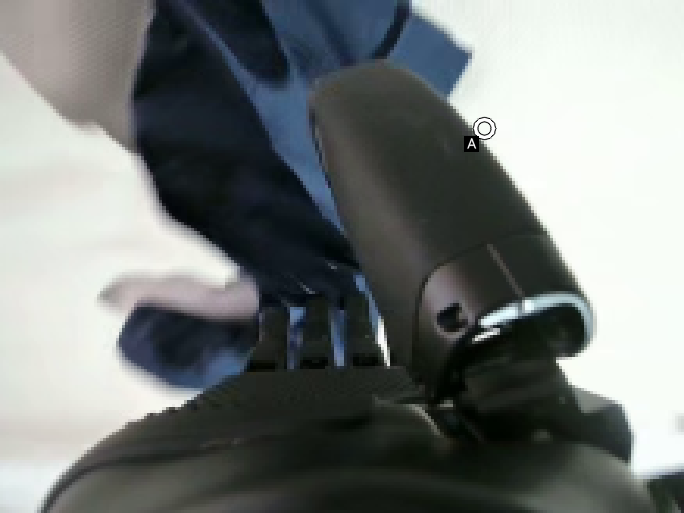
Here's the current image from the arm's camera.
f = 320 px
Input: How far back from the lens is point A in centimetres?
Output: Around 22.1 cm.
